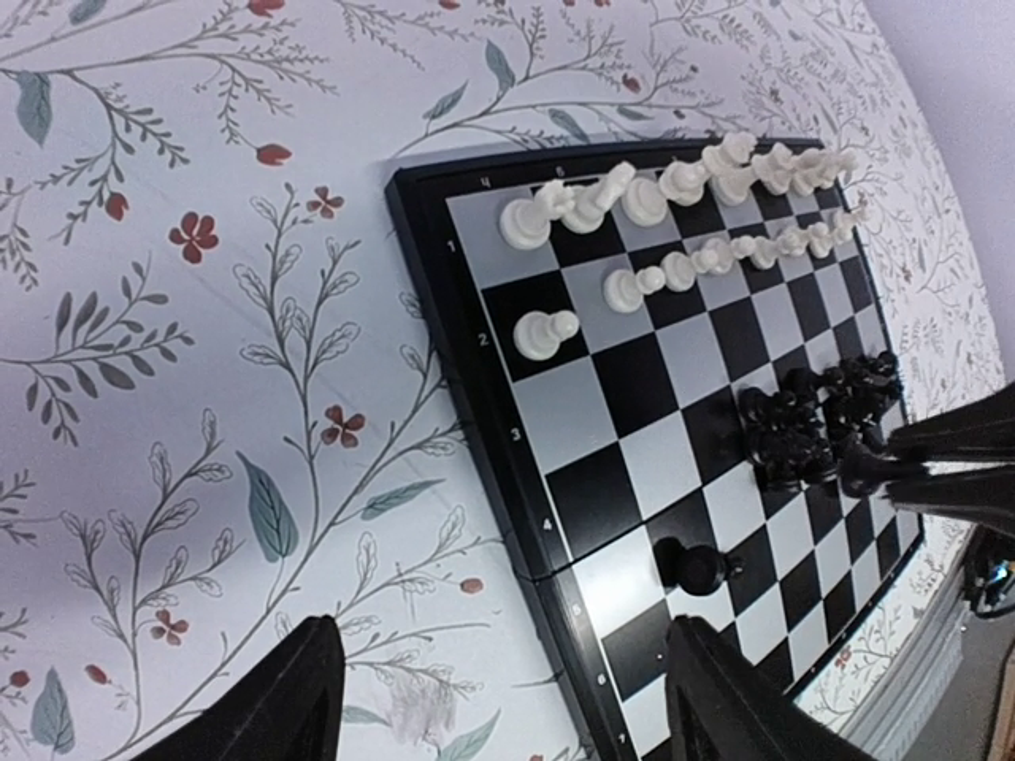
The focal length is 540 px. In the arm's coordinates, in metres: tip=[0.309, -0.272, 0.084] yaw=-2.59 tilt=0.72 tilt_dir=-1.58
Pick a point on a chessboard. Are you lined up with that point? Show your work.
Chessboard: pixel (608, 444)
Spot straight below the gripper: (402, 567)
Offset right in the image ≈ 0.067 m
Offset up in the image ≈ 0.041 m
Image right, in the arm's axes = (cos(yaw), sin(yaw)) = (cos(-2.59), sin(-2.59)) = (-0.852, -0.524)
Image up, in the arm's axes = (-sin(yaw), cos(yaw)) = (0.524, -0.852)
Move = offset right × image right + offset up × image up = 0.067 × (-0.852, -0.524) + 0.041 × (0.524, -0.852) = (-0.036, -0.070) m
Target = tip + move = (0.309, -0.272) + (-0.036, -0.070) = (0.273, -0.342) m
Distance to move = √((-0.036)² + (-0.070)²) = 0.079 m
Lined up (within 0.02 m)? 0.079 ≥ 0.02, so no
